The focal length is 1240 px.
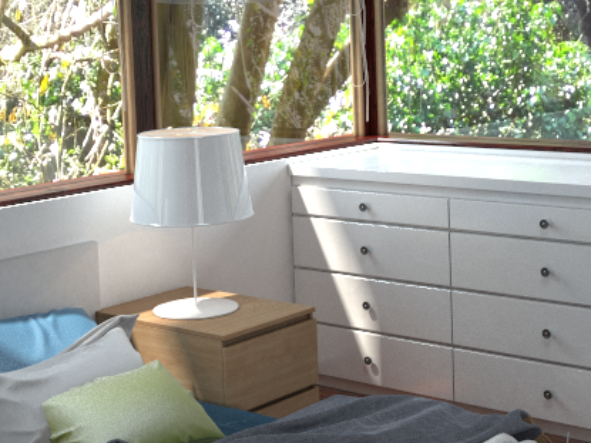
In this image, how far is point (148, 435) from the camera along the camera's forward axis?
3305mm

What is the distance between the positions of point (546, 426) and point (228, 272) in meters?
1.28

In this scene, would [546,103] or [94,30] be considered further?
[546,103]

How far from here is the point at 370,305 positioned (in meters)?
4.75

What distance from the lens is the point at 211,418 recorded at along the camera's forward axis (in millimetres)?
3740

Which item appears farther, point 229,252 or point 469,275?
point 229,252

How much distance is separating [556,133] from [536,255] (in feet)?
2.81

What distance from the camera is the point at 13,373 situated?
342cm

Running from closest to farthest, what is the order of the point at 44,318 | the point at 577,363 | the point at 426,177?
1. the point at 44,318
2. the point at 577,363
3. the point at 426,177

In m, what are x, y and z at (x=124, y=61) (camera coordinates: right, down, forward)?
(-0.61, -0.57, 4.43)

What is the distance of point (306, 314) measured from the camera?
4.10 meters

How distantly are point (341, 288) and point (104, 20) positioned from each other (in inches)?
53.9

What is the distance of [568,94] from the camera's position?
15.9 ft

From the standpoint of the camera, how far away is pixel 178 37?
182 inches

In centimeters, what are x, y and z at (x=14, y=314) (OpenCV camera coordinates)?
(-87, 28, 396)

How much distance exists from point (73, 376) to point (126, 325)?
493 millimetres

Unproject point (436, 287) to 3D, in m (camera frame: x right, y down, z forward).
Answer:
(0.52, 0.23, 4.55)

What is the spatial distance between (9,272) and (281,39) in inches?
65.0

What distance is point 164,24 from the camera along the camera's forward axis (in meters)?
4.55

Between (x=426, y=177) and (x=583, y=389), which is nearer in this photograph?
(x=583, y=389)

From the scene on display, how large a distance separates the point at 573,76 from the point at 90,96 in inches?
73.9

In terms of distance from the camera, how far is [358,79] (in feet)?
17.8

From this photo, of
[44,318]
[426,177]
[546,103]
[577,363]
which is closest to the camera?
[44,318]
